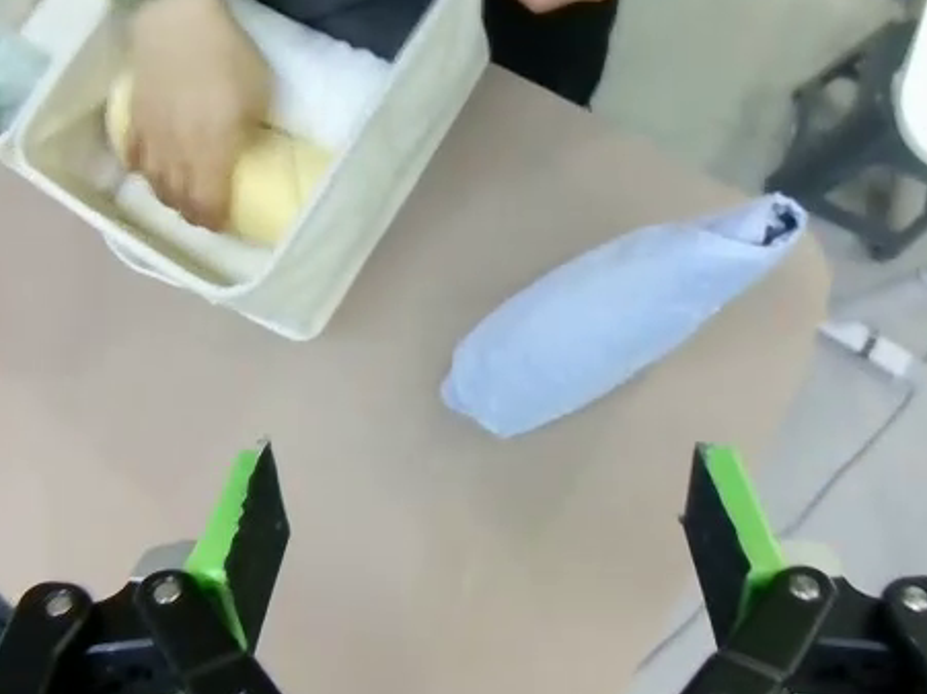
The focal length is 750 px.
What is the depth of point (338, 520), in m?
0.512
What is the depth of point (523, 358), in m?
0.461
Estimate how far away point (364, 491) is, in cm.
51.5
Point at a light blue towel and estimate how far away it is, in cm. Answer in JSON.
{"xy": [613, 311], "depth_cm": 41.0}
